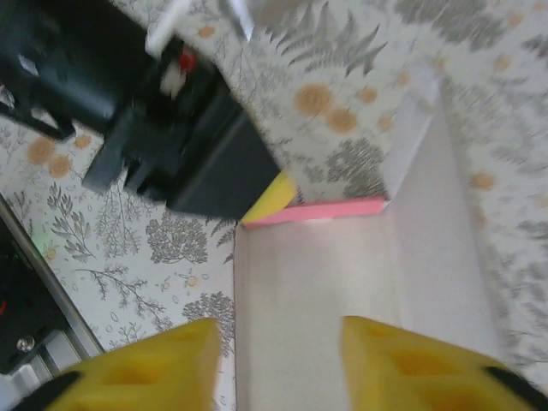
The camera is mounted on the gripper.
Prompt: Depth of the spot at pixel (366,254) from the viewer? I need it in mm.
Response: 296 mm.

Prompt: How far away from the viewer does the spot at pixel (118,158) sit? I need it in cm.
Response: It's roughly 12.9 cm from the lens.

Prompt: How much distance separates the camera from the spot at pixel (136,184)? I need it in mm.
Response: 146 mm from the camera.

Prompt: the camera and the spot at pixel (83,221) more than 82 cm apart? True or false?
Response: False

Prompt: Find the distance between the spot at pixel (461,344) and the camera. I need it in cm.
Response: It's 26.1 cm away.

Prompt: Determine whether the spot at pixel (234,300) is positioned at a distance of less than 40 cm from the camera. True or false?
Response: True

